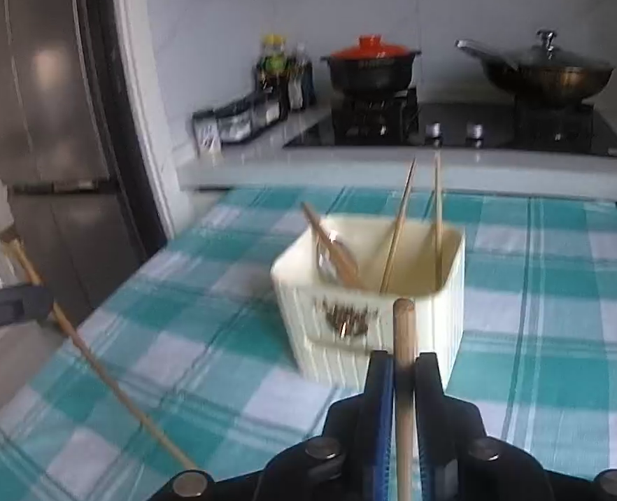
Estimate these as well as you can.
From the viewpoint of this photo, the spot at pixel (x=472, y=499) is 6.8 centimetres away.
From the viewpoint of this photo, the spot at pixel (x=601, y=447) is 27.9 centimetres away.
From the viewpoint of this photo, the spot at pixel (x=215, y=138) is 99.6 centimetres away.
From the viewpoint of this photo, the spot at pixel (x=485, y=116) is 97.7 centimetres away.
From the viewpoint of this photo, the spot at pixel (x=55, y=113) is 101.9 centimetres away.
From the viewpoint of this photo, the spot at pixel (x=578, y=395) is 33.4 centimetres away.
